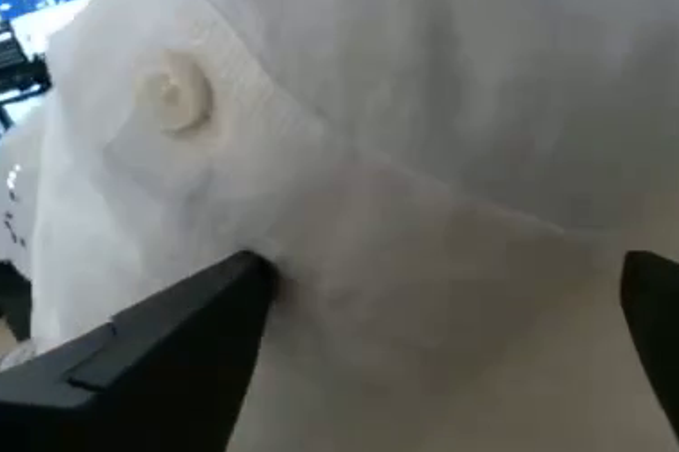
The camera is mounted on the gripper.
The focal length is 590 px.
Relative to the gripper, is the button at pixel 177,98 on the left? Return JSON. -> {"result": true}
